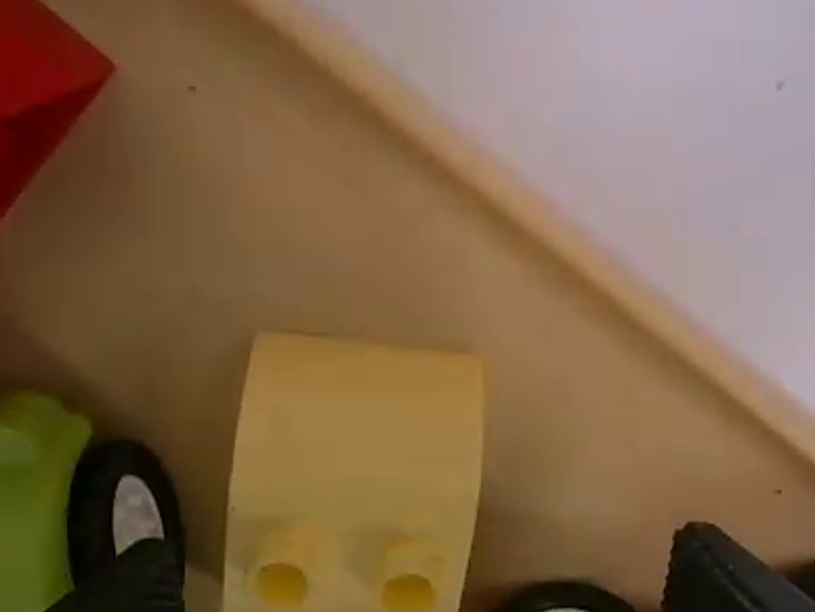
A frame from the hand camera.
the yellow block at <358, 474> observed depth = 10 centimetres
